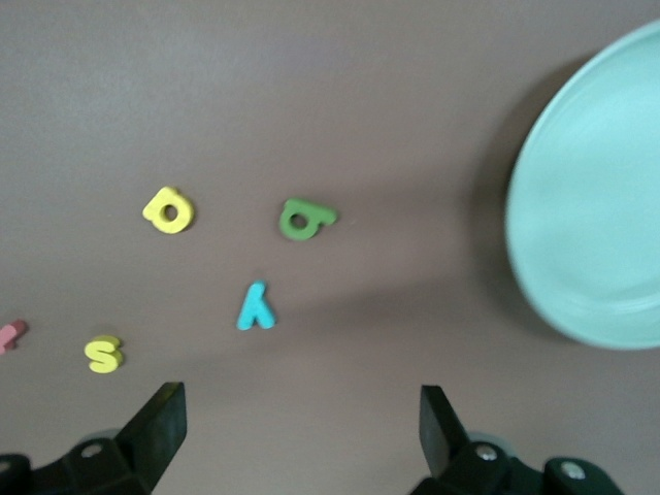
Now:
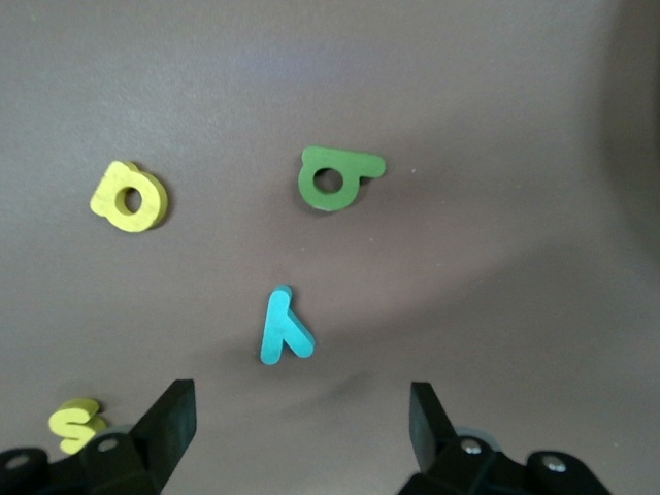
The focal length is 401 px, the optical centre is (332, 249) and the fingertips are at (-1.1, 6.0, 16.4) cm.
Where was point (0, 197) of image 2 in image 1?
[81, 195]
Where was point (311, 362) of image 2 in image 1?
[270, 332]
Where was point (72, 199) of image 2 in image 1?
[131, 205]
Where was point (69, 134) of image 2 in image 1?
[137, 164]
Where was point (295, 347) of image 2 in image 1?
[261, 321]
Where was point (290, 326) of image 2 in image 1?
[260, 307]
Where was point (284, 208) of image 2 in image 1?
[268, 232]
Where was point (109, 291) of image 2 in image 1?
[143, 267]
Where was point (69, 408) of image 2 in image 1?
[100, 341]
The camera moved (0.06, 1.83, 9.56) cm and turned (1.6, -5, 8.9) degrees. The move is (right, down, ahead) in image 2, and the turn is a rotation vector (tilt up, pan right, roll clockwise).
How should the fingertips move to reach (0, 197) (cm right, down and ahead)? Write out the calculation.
Same point in image 1: (81, 195)
Lens distortion: small
Corrected for the turn = (81, 195) rotated by (-1.6, 5, -8.9) degrees = (124, 243)
Parallax in x = 124 - 0 = 124 px
Pixels from centre = 124 - 332 = -208 px
Depth = (focal length × move right - pixels from centre × move ahead) / parallax = (401 × 0.06 - (-208) × 9.56) / 124 = (24.06 - (-1988.48)) / 124 = 2012.54 / 124 = 16.2 cm
Right of the camera ≈ -13.6 cm
Down from the camera ≈ -2.1 cm
Offset = (right, down, depth) - fingertips = (-13.6, -2.1, 16.2) - (-1.1, 6.0, 16.4) = (-12.5, -8.1, -0.2) cm
Between the fingers? no
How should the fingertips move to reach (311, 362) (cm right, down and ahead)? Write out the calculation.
Same point in image 1: (270, 332)
Lens distortion: small
Corrected for the turn = (270, 332) rotated by (-1.6, 5, -8.9) degrees = (319, 349)
Parallax in y = 349 - 362 = -13 px
Pixels from centre = 349 - 249 = 100 px
Depth = (focal length × move down - pixels from centre × move ahead) / parallax = (401 × 1.83 - 100 × 9.56) / (-13) = (733.83 - 956) / (-13) = -222.17 / (-13) = 17.1 cm
Right of the camera = (x - centre x) × depth / focal length = (311 - 332) × 17.1 / 401 = -0.9 cm
Down from the camera = (y - centre y) × depth / focal length = (362 - 249) × 17.1 / 401 = 4.8 cm
Offset = (right, down, depth) - fingertips = (-0.9, 4.8, 17.1) - (-1.1, 6.0, 16.4) = (0.2, -1.2, 0.7) cm
Between the fingers? maybe
